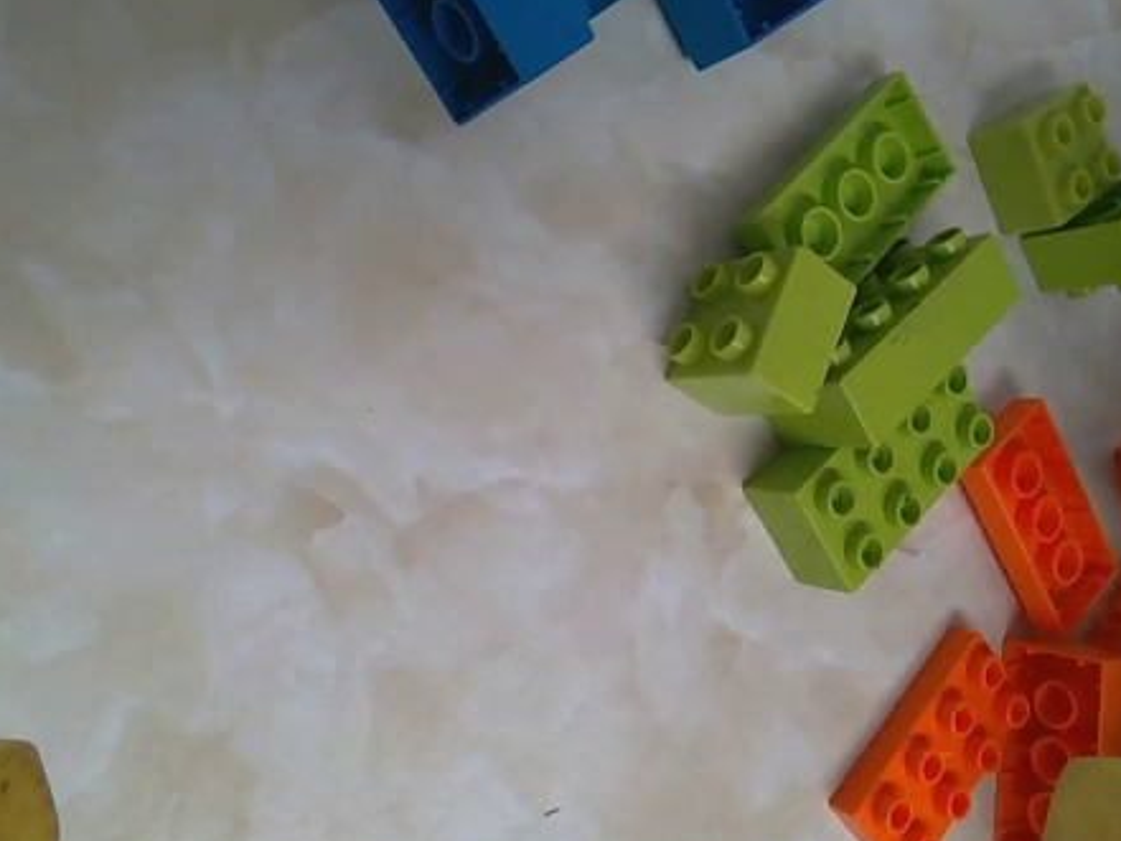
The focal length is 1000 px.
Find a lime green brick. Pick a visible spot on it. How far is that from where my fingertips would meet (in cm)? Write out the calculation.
Where the fingertips would meet: pixel (551, 800), depth ≈ 9.4 cm
Lime green brick: pixel (840, 509), depth ≈ 23.7 cm
Ahead = object depth - fingertip depth = 23.7 - 9.4 = 14.3 cm
Right of the fingertips ≈ 7.0 cm
Down from the fingertips ≈ -1.7 cm
Straight-line distance = √(ahead² + right² + down²) = √(14.3² + 7.0² + (-1.7)²) = 16.0 cm
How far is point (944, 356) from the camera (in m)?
0.235
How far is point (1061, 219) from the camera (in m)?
0.276
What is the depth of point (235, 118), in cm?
18.9
